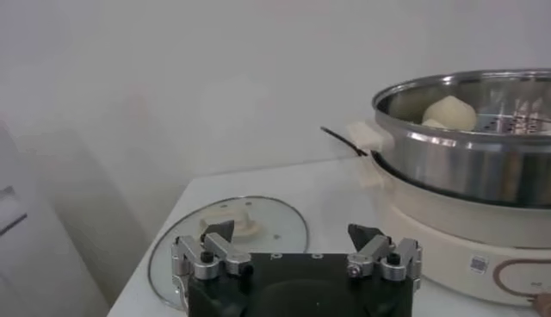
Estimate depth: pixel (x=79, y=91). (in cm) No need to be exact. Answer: Around 67 cm.
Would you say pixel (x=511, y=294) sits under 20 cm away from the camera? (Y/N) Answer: N.
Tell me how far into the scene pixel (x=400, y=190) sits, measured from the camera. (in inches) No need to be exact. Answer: Around 14 in.
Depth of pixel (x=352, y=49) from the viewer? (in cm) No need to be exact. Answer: Around 61 cm.
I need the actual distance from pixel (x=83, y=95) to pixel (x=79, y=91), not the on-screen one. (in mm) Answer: Around 12 mm.
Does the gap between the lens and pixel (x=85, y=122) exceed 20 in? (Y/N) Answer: Y.
